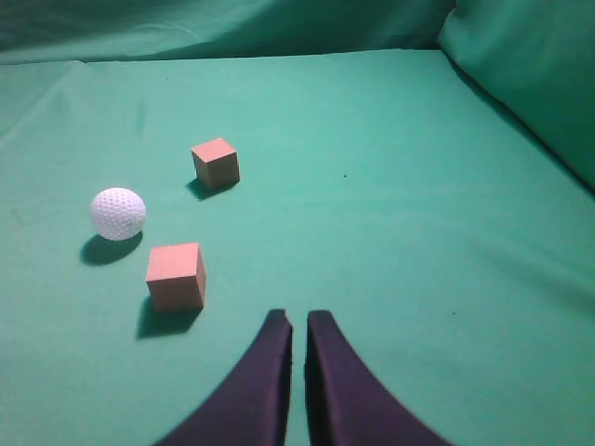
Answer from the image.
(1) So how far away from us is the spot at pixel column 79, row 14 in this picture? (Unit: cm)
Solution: 69.4cm from the camera.
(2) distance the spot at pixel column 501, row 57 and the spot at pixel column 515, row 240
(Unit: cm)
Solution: About 25.5cm.
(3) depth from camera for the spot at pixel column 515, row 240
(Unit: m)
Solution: The spot at pixel column 515, row 240 sits about 0.335m away.
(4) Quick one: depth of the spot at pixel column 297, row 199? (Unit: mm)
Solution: That's 387mm.
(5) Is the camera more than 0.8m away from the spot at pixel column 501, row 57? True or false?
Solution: False
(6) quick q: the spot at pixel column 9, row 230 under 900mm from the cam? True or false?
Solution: True
